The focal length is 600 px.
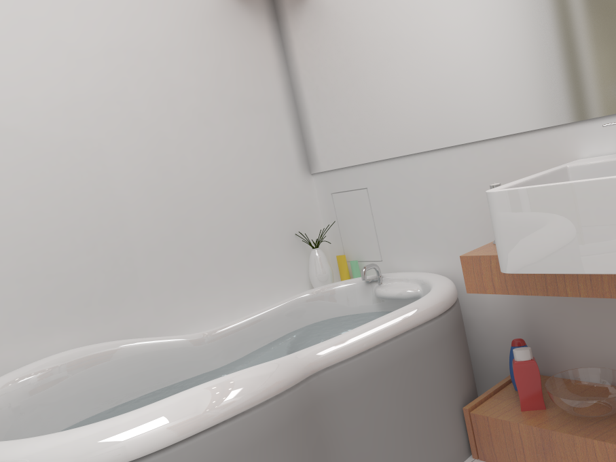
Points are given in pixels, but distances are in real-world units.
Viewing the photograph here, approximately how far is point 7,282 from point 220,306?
2.77 ft

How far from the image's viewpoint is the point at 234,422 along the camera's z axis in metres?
1.37

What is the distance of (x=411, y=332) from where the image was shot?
6.37 ft

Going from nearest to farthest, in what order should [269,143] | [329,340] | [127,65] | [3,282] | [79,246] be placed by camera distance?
[329,340] → [3,282] → [79,246] → [127,65] → [269,143]

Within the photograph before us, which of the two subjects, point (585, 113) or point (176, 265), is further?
point (176, 265)

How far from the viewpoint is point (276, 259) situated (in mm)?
2739

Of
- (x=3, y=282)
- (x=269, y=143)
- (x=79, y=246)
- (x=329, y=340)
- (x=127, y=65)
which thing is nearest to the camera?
(x=329, y=340)

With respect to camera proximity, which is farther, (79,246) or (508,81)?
(79,246)

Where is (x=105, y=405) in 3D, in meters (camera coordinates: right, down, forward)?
(-0.69, 0.59, 2.04)

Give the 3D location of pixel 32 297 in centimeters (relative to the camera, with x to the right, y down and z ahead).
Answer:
(-95, 23, 207)

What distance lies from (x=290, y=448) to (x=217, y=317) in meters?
1.08

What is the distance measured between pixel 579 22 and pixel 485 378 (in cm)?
135

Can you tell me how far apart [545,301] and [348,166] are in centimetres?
102

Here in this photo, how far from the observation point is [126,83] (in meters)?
2.32

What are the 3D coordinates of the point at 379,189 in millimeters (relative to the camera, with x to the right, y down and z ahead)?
(306, -180, 2593)

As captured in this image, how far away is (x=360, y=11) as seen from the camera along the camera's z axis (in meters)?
2.43

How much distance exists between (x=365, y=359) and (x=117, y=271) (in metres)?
1.03

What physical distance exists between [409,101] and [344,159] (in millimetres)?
453

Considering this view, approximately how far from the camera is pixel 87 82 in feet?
7.31

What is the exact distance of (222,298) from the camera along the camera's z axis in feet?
8.36

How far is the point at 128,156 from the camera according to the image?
7.59 feet

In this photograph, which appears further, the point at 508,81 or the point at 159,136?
the point at 159,136

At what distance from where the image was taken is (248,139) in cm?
268
